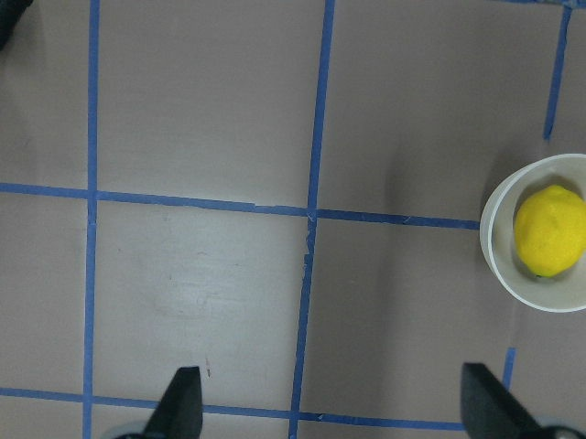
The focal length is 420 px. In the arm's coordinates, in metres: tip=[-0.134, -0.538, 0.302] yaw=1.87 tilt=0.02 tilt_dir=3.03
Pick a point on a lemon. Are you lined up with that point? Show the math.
Lemon: at (550, 221)
Spot straight below the gripper: (306, 248)
Offset right in the picture ≈ 0.231 m
Offset up in the picture ≈ 0.030 m
Picture right, in the arm's axes = (cos(yaw), sin(yaw)) = (cos(1.87), sin(1.87)) = (-0.295, 0.956)
Picture up, in the arm's axes = (-sin(yaw), cos(yaw)) = (-0.956, -0.295)
Move = offset right × picture right + offset up × picture up = 0.231 × (-0.295, 0.956) + 0.030 × (-0.956, -0.295) = (-0.097, 0.212) m
New position = tip + move = (-0.134, -0.538) + (-0.097, 0.212) = (-0.231, -0.326) m
Distance to move = √((-0.097)² + 0.212²) = 0.233 m
Lined up (within 0.02 m)? 0.233 ≥ 0.02, so no
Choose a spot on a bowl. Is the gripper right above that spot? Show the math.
Bowl: at (560, 293)
Spot straight below the gripper: (306, 248)
Offset right in the picture ≈ 0.254 m
Offset up in the picture ≈ -0.044 m
Picture right, in the arm's axes = (cos(yaw), sin(yaw)) = (cos(1.87), sin(1.87)) = (-0.295, 0.956)
Picture up, in the arm's axes = (-sin(yaw), cos(yaw)) = (-0.956, -0.295)
Move = offset right × picture right + offset up × picture up = 0.254 × (-0.295, 0.956) + (-0.044) × (-0.956, -0.295) = (-0.033, 0.256) m
New position = tip + move = (-0.134, -0.538) + (-0.033, 0.256) = (-0.167, -0.282) m
Distance to move = √((-0.033)² + 0.256²) = 0.258 m
Lined up (within 0.02 m)? 0.258 ≥ 0.02, so no
